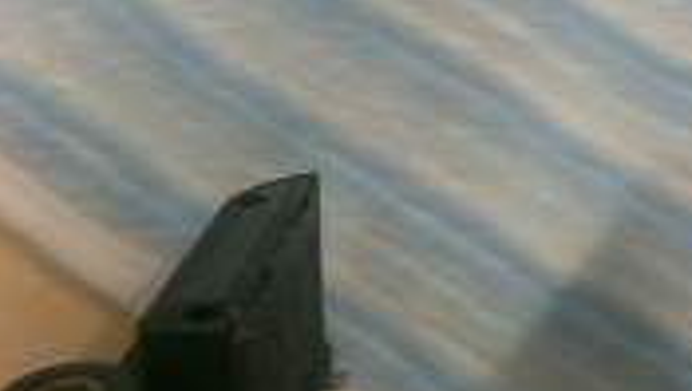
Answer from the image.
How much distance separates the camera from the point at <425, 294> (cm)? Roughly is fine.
12 cm
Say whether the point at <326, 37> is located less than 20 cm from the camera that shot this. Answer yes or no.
yes
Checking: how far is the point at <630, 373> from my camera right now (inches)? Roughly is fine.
5 in
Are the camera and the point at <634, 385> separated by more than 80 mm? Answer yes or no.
yes
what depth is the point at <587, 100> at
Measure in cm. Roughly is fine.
13 cm
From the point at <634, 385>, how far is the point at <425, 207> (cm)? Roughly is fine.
4 cm
